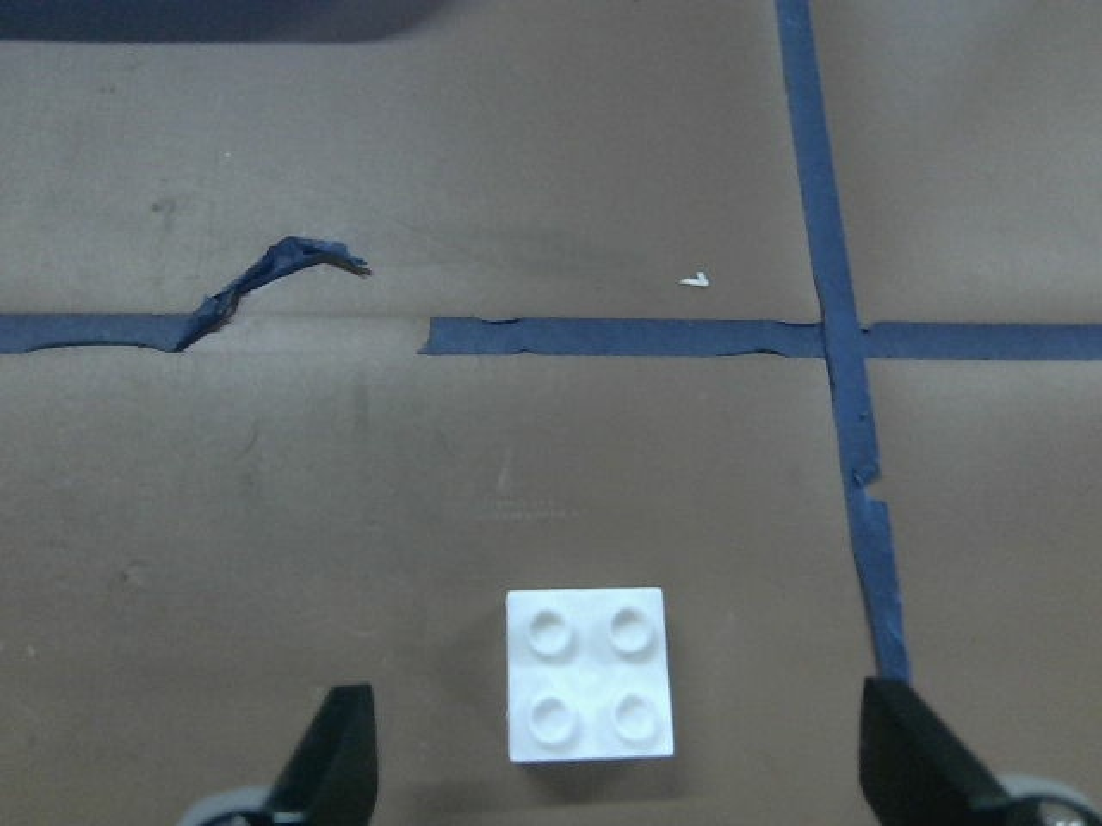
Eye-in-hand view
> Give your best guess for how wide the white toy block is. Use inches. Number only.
1.2
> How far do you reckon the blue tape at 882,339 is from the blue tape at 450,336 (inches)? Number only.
4.3
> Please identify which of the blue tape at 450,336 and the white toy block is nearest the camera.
white toy block
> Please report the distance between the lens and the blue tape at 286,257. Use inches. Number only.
7.9
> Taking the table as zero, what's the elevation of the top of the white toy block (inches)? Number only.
0.9
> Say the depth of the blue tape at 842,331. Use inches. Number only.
8.0
